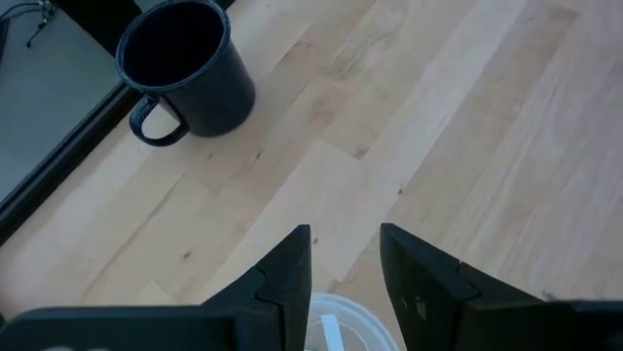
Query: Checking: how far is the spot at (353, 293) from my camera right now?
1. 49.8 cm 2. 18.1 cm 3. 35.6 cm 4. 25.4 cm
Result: 4
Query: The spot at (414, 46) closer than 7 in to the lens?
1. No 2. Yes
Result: 1
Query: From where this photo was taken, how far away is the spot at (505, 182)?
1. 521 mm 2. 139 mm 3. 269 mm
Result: 3
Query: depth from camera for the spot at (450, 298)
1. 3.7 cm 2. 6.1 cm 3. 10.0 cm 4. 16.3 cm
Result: 2
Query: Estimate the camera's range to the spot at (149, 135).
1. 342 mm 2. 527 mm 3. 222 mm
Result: 1
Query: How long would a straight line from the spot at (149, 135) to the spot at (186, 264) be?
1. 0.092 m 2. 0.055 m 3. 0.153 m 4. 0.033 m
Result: 3
